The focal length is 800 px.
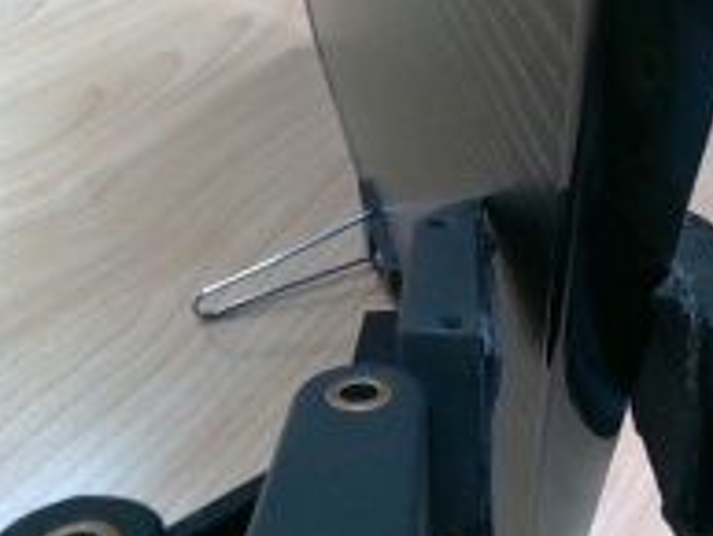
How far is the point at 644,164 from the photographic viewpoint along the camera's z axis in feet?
0.245

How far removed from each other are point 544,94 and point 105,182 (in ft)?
0.881

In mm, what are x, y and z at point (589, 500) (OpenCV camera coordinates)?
(41, 41, 136)

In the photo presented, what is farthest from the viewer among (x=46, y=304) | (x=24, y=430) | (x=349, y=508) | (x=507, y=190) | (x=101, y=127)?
(x=101, y=127)

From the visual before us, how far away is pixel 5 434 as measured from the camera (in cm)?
25.3

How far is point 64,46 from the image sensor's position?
37.0cm

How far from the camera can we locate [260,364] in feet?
0.925

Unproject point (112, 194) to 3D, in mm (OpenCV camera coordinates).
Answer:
(-90, -28, 320)

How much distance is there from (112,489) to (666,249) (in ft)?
0.669

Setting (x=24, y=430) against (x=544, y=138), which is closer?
(x=544, y=138)

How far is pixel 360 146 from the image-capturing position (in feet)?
1.001

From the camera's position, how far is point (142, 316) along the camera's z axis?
0.287 m

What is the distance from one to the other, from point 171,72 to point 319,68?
69 mm

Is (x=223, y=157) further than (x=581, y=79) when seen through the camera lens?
Yes

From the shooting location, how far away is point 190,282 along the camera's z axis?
0.981 feet

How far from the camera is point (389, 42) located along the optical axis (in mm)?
198

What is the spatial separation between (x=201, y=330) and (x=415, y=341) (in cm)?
21.3

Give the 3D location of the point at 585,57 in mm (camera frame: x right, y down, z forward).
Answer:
(20, -19, 69)

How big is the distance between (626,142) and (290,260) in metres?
0.246

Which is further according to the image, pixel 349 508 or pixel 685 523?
pixel 685 523

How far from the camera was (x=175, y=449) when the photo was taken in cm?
25.8

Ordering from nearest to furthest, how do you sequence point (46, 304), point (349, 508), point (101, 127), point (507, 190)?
point (349, 508), point (507, 190), point (46, 304), point (101, 127)

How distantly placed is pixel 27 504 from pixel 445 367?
196 mm
